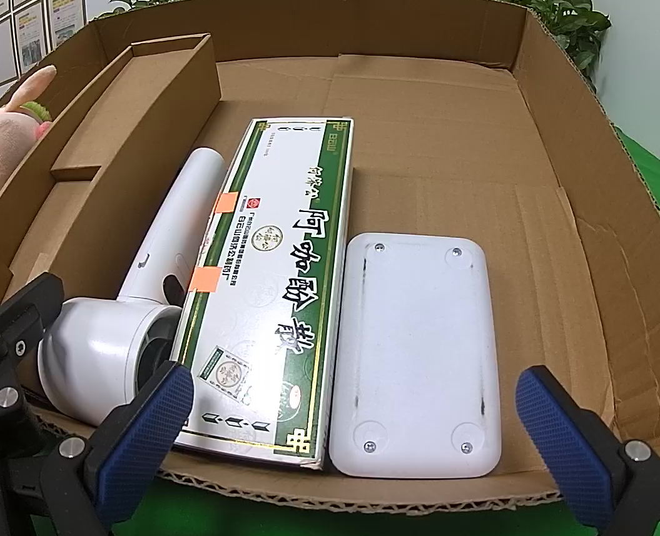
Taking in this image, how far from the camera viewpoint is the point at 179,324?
143 millimetres

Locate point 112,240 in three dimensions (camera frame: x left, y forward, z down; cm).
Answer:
(11.7, 18.2, -1.3)

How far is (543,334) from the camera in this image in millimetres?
175

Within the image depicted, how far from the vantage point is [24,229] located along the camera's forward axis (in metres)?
0.184

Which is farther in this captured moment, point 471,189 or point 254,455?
point 471,189

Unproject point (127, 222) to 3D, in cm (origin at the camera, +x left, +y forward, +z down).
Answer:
(11.5, 19.5, -2.4)

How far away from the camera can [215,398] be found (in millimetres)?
127

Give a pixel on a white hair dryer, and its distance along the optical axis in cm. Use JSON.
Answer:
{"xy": [112, 346], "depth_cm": 11.8}

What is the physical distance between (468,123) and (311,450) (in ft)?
0.845

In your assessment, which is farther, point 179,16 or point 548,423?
point 179,16

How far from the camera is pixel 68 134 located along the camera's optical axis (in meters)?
0.212

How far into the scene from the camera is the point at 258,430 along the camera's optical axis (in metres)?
0.120

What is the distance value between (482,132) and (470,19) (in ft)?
0.404

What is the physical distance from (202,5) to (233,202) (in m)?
0.254

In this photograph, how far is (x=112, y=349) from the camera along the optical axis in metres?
0.118

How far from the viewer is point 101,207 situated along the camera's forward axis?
0.169 m

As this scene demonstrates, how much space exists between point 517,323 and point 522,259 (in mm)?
42

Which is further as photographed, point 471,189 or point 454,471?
point 471,189
